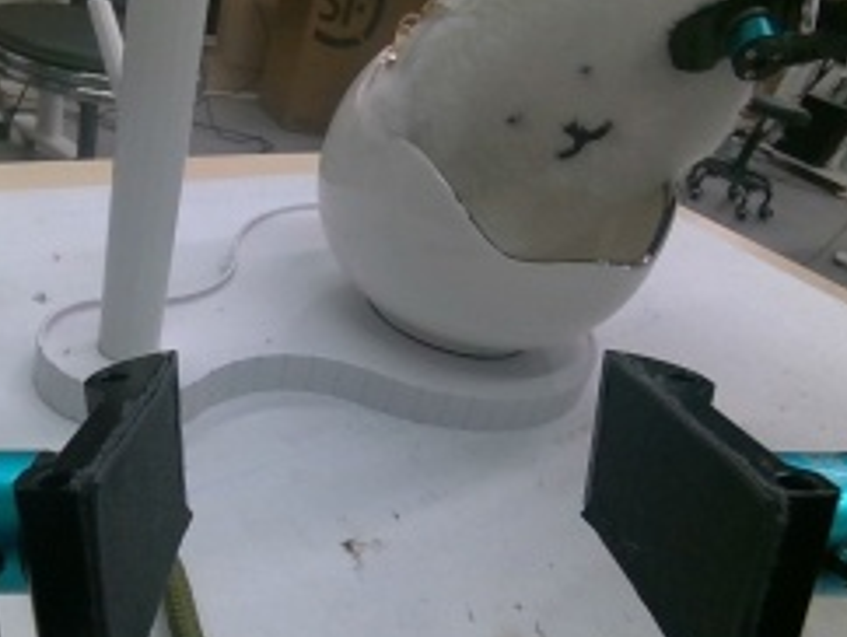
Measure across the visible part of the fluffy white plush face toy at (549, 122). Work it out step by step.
Actual size ≈ 12.7 cm
Endpoints: (383, 122), (729, 122)
Apparent size = 729 - 383 = 346 px
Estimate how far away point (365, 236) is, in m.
0.273
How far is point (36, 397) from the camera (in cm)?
24.6
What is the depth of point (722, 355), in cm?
40.7
